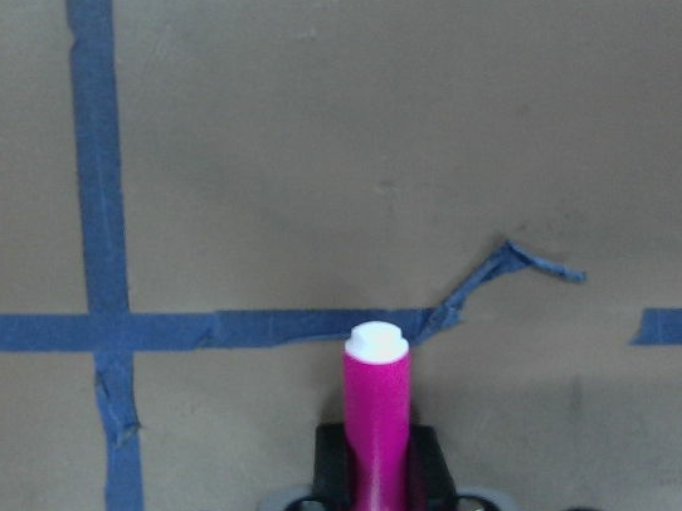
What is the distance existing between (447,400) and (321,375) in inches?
1.33

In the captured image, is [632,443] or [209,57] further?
[632,443]

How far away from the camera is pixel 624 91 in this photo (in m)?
0.139

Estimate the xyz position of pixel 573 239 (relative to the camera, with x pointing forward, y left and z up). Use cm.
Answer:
(14.6, -5.8, 0.4)

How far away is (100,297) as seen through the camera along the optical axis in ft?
0.469

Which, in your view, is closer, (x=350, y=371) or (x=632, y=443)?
(x=350, y=371)

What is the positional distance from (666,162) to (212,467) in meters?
0.139

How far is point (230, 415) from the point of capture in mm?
151

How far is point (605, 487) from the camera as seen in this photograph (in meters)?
0.161

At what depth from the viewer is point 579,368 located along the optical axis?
0.503 feet

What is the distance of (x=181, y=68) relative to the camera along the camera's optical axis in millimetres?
133

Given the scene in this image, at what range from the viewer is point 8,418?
0.148 metres

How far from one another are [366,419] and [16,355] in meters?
0.089

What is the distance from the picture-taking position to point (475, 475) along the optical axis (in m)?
0.159

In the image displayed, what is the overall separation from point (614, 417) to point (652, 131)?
0.075m

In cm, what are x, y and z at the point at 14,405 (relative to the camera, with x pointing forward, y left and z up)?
(14.8, 8.3, -3.8)

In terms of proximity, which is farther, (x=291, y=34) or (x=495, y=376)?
(x=495, y=376)

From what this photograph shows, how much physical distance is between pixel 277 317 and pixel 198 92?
5.7 cm

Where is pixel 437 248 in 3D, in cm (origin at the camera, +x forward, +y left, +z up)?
(14.5, -2.4, 0.2)

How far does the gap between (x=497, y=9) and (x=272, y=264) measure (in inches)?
3.15

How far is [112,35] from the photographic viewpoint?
0.131 metres
